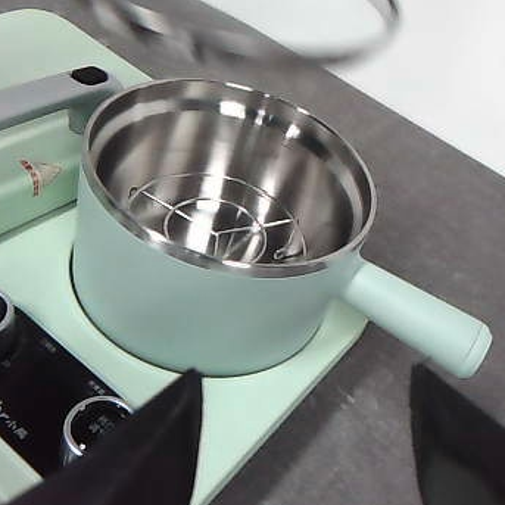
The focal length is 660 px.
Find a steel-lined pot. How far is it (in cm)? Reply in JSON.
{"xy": [225, 209], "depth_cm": 40.2}
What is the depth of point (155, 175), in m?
0.39
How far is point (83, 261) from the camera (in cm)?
34.4
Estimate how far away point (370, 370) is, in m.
0.46
